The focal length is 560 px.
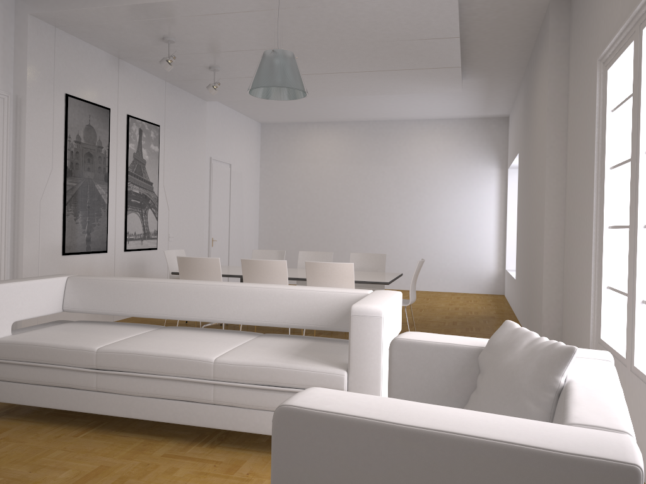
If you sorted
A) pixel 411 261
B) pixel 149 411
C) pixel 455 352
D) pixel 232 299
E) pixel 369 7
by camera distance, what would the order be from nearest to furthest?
pixel 455 352 < pixel 149 411 < pixel 232 299 < pixel 369 7 < pixel 411 261

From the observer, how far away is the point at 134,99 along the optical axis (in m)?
7.39

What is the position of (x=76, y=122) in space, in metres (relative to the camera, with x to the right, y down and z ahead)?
(-2.77, -1.21, 6.29)

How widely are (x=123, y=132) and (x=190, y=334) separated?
4360mm

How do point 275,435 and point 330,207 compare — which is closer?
point 275,435

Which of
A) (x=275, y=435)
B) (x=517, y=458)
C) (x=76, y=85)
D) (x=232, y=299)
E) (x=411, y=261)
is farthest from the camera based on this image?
(x=411, y=261)

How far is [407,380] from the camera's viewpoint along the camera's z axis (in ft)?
6.98

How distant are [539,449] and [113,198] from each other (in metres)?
6.69

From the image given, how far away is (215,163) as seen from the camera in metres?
10.1

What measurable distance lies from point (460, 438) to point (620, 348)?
9.40 feet

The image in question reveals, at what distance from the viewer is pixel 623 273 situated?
3481mm

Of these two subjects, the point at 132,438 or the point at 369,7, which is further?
the point at 369,7

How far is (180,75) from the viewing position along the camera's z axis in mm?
7809

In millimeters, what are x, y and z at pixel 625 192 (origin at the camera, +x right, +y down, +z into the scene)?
(1884, -235, 3483)

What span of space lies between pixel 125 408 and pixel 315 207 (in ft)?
29.3

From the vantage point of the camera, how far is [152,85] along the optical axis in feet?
25.6

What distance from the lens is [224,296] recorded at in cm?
376

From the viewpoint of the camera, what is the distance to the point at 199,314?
3.78 metres

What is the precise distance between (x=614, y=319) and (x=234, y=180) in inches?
328

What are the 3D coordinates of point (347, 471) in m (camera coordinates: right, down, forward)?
(0.05, 0.54, 1.25)

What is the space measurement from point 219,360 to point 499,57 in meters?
5.82

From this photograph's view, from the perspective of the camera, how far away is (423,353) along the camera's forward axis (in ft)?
6.90

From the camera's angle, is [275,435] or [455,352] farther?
[455,352]
